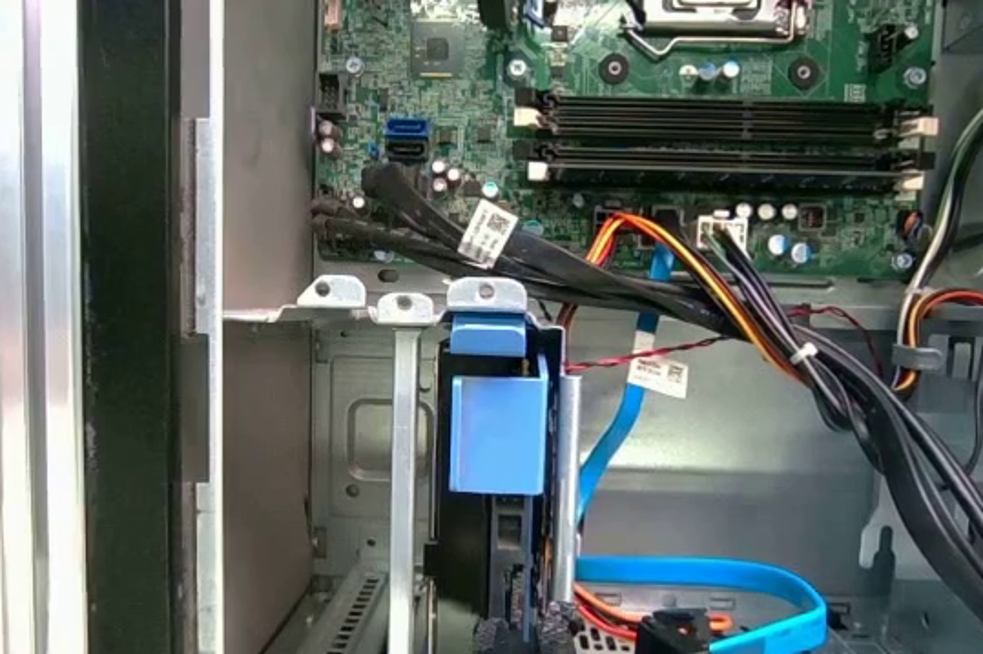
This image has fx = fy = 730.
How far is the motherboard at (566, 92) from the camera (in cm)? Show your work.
Physical span ≈ 24.0 cm
Edge pixels: (318, 88), (927, 100)
Span in the image = √((927 − 318)² + (100 − 88)²) = 609 px
Depth = focal length × physical span ÷ span in the image = 730 × 24.0 ÷ 609 = 28.8 cm
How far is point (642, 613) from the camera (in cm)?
31.1
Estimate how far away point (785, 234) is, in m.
0.289
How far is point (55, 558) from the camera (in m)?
0.338
